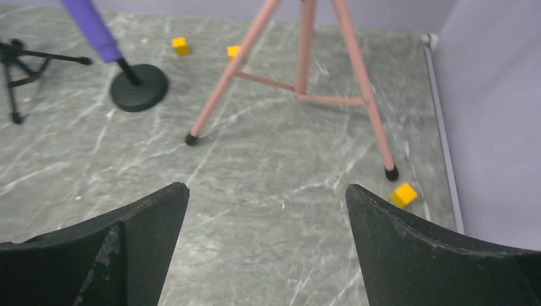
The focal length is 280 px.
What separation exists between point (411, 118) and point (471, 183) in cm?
14.4

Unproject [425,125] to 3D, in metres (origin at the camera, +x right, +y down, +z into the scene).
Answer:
(0.270, -0.047, 0.496)

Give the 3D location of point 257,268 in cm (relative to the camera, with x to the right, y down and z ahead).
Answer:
(-2.6, 16.6, 39.2)

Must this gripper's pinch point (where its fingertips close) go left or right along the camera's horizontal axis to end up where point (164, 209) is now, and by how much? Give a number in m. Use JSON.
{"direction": "left", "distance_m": 0.042}

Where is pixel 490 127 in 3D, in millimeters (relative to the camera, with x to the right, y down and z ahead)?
(324, -37, 413)

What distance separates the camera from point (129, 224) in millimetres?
91

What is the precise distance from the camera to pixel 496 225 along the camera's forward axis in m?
0.381

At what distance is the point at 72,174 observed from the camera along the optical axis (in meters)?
0.462

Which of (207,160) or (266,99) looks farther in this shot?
(266,99)

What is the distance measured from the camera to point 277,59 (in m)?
0.572

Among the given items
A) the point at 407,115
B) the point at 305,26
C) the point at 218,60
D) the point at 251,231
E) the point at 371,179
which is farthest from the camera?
the point at 218,60

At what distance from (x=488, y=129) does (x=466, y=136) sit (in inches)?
1.90

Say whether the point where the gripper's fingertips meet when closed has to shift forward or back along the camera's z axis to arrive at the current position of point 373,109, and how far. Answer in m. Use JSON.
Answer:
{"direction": "forward", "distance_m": 0.219}

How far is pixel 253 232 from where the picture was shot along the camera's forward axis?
1.361 ft

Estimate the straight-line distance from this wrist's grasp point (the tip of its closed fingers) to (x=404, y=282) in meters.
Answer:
0.084

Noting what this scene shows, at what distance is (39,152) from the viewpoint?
1.581 ft

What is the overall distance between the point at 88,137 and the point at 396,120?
0.558 m

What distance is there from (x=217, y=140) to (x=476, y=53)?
1.534ft

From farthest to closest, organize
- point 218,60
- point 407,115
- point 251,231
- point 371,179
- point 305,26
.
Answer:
1. point 218,60
2. point 407,115
3. point 371,179
4. point 251,231
5. point 305,26

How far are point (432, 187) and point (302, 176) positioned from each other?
211 mm

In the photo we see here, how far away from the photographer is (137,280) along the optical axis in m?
0.096

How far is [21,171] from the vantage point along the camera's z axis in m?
0.465

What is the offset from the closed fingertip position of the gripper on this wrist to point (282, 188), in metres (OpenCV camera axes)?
(0.018, 0.040, 0.297)

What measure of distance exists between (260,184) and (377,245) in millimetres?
355

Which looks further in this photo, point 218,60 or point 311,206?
point 218,60

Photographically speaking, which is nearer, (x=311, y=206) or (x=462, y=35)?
(x=311, y=206)

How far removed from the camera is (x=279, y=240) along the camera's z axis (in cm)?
40.9
